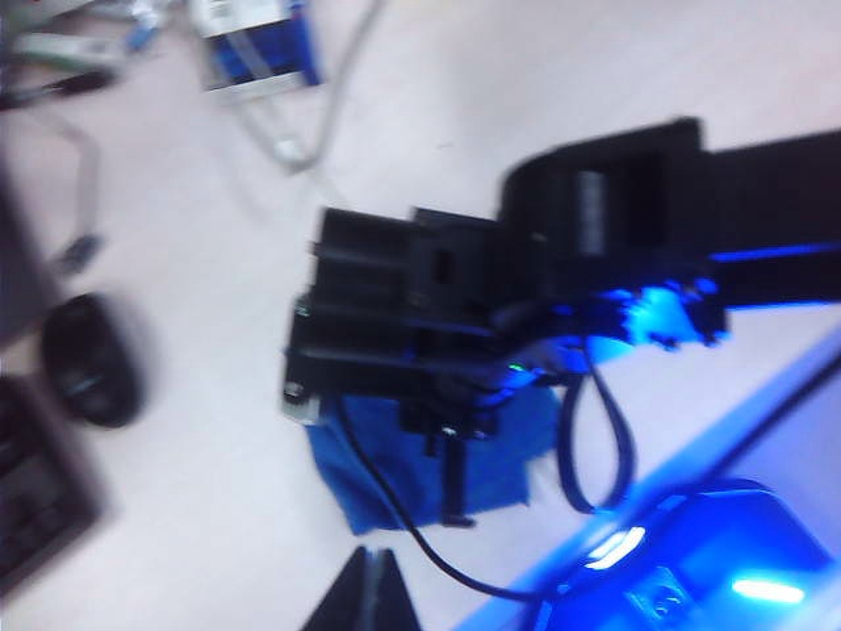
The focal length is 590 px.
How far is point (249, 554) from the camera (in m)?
0.42
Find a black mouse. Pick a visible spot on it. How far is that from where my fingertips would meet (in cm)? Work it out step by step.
Where the fingertips would meet: pixel (373, 556), depth ≈ 9.5 cm
Black mouse: pixel (92, 373), depth ≈ 43.5 cm
Ahead = object depth - fingertip depth = 43.5 - 9.5 = 34.0 cm
Right of the fingertips ≈ -23.7 cm
Down from the fingertips ≈ 0.3 cm
Distance = sqrt(ahead^2 + right^2 + down^2) = sqrt(34.0^2 + (-23.7)^2 + 0.3^2) = 41.4 cm
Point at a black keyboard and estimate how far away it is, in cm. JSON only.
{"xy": [47, 505], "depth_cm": 41.8}
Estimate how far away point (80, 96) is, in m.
0.54
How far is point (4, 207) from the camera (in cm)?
50.7
